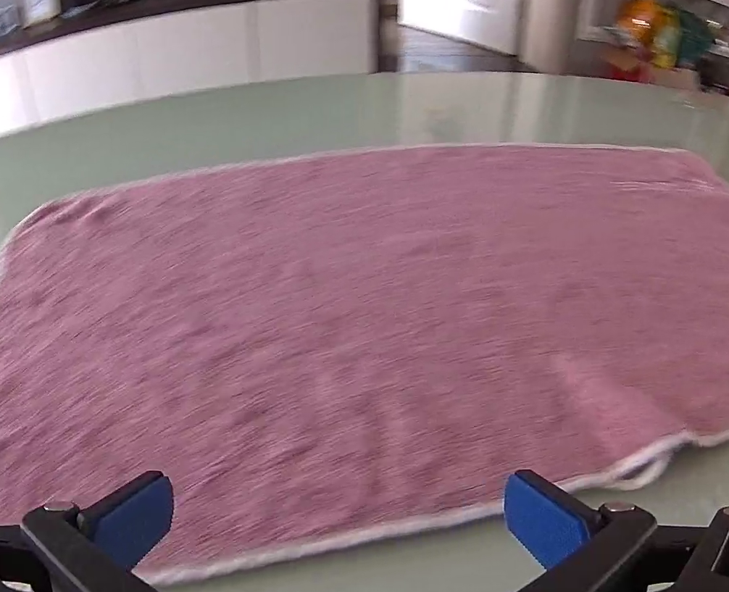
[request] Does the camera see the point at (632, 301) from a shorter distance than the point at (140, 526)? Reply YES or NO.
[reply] NO.
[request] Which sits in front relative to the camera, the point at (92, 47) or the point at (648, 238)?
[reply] The point at (648, 238).
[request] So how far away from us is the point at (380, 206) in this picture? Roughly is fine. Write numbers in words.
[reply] Forty-one centimetres.
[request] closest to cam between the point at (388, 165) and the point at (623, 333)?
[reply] The point at (623, 333).
